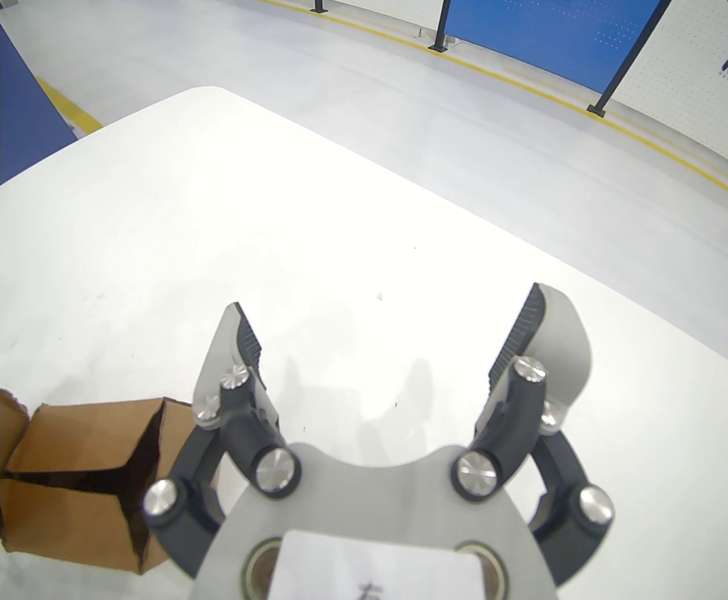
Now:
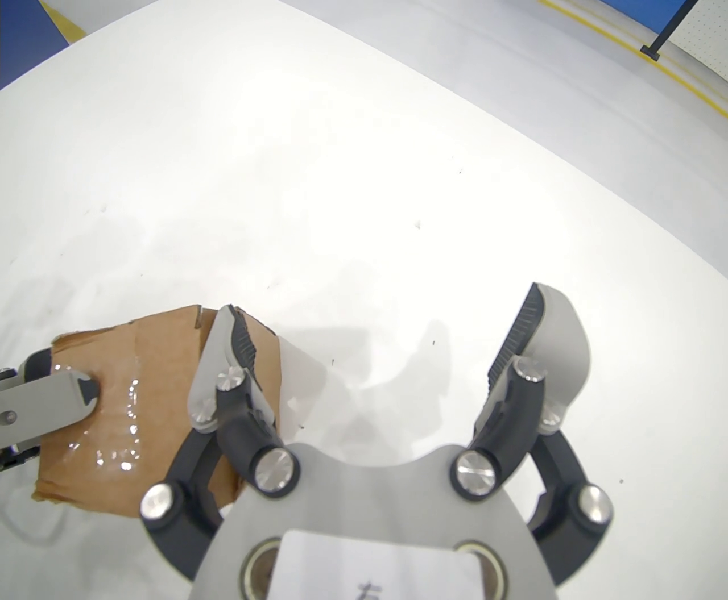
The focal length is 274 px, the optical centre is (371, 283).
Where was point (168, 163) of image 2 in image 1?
[159, 252]
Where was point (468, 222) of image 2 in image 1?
[422, 292]
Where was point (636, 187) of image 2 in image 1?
[597, 231]
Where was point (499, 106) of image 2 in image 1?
[463, 169]
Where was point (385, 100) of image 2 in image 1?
[349, 190]
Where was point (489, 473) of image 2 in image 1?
on the gripper
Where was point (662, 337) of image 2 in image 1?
[608, 385]
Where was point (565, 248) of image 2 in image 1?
[509, 310]
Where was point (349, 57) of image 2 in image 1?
[318, 154]
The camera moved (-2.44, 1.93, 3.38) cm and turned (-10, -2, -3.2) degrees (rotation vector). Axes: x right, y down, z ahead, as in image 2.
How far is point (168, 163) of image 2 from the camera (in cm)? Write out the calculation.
Same point in image 1: (159, 252)
Lens distortion: too large to triangulate
Depth ≈ 25.0 cm
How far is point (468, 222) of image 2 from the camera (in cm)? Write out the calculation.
Same point in image 1: (422, 292)
Lens distortion: small
Without the rotation = (422, 292) rotated by (10, 2, 3.2) degrees = (433, 247)
Shift in x = 433 - 468 = -35 px
Pixels from centre = 433 - 371 = 62 px
Depth = (focal length * move right - pixels from centre * move ahead) / shift = (274 * (-2.44) - 62 * 3.38) / (-35) = (-668.56 - 209.56) / (-35) = -878.12 / (-35) = 25.1 cm
